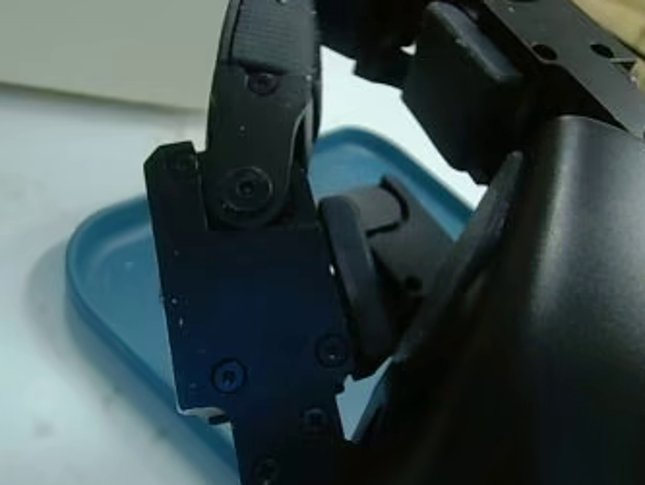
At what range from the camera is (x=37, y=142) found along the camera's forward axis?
24.7cm

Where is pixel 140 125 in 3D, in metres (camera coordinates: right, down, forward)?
(-0.085, -0.055, 0.285)

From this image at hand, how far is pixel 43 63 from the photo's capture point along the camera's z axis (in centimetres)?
25.6

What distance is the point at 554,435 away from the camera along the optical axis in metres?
0.053

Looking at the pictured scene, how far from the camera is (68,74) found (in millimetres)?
263

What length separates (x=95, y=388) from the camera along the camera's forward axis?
18.6 centimetres

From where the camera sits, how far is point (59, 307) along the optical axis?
0.200 metres

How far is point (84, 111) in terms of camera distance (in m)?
0.274

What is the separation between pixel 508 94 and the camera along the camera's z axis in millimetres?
95

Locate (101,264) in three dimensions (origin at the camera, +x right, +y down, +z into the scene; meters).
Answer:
(-0.079, 0.008, 0.218)

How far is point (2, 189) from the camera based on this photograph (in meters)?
0.223

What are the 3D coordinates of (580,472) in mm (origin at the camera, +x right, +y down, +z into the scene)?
(24, 21, 52)
